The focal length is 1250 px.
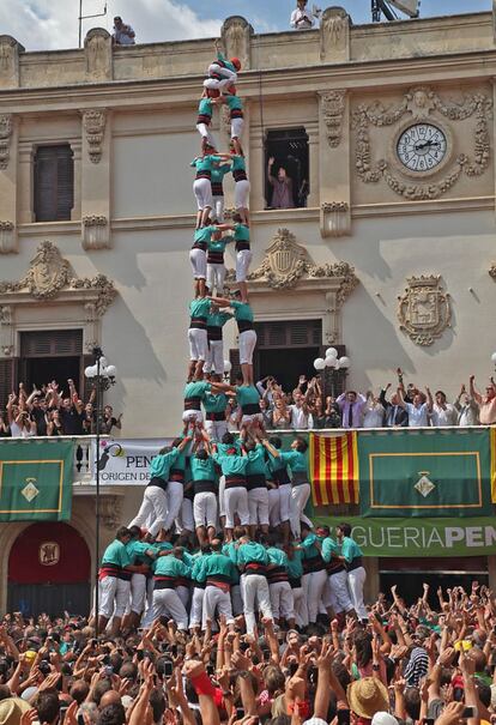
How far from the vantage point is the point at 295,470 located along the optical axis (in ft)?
62.6

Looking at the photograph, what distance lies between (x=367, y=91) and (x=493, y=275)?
5.12 m

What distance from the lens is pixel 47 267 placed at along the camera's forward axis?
29.3 meters

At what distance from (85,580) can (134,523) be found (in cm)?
930

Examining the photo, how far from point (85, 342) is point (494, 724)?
22423 millimetres

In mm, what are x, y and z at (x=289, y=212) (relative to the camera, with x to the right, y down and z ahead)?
(938, -3399, 28297)

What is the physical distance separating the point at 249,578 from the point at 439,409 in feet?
30.2

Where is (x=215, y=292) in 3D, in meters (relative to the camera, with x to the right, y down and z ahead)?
(-0.58, -1.22, 21.92)

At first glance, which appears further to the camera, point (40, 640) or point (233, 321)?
point (233, 321)

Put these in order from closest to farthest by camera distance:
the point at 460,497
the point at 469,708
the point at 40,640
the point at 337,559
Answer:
the point at 469,708 < the point at 40,640 < the point at 337,559 < the point at 460,497

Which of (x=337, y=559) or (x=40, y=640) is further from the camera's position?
(x=337, y=559)

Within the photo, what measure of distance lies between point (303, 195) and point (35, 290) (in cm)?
662

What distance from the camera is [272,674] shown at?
338 inches

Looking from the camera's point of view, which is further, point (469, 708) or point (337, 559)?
point (337, 559)

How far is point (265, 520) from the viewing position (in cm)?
1853

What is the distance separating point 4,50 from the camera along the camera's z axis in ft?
98.3

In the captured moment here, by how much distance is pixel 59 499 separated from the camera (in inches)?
1039

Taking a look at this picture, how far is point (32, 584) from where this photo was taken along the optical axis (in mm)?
28016

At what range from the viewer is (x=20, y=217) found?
29719 millimetres

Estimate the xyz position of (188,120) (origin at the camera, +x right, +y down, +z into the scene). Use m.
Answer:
(-1.39, -5.66, 29.14)

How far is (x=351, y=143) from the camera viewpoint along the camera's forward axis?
28.2m

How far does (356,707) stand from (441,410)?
18540 mm

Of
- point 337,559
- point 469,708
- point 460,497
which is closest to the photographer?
point 469,708
